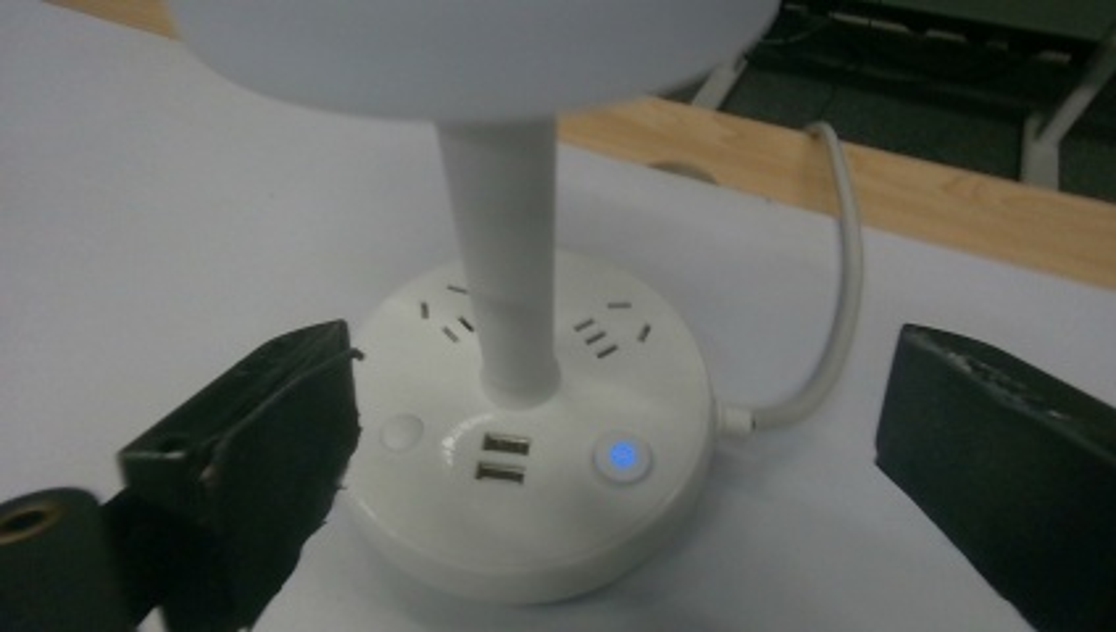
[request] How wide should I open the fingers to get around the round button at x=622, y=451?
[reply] 1.6 cm
